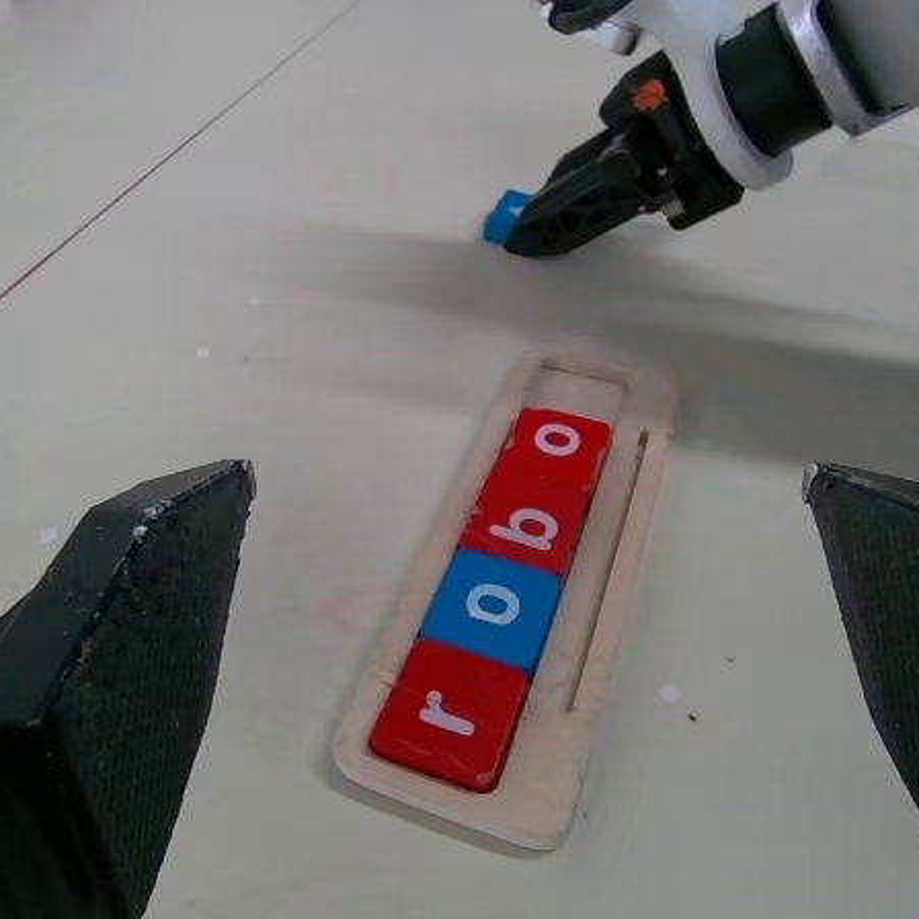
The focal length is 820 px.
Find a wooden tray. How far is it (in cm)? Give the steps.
Position in the image: (612, 614)
Endpoints: (421, 551), (622, 626)
Apparent size = √((622 - 421)² + (626 - 551)²) = 215 px
Real size ≈ 5.9 cm
Depth = focal length × real size / apparent size = 820 × 5.9 / 215 = 22.5 cm
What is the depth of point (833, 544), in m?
0.096
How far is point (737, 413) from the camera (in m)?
0.281
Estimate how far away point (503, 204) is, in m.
0.354
